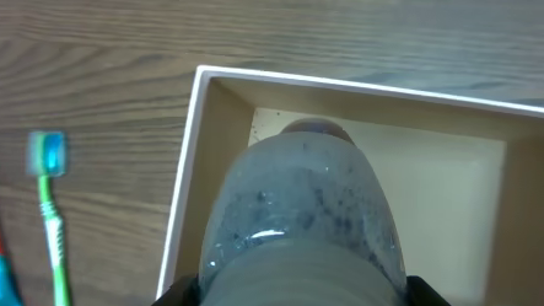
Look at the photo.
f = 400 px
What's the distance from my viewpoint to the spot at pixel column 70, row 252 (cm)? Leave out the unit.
33.0
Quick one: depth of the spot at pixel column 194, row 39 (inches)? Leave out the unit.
12.7
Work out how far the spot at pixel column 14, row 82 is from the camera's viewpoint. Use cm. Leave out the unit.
35.5
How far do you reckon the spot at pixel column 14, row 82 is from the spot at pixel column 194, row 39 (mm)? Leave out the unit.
166
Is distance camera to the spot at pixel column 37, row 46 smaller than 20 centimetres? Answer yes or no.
No.
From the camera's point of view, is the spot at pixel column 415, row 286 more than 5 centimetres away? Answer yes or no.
Yes.
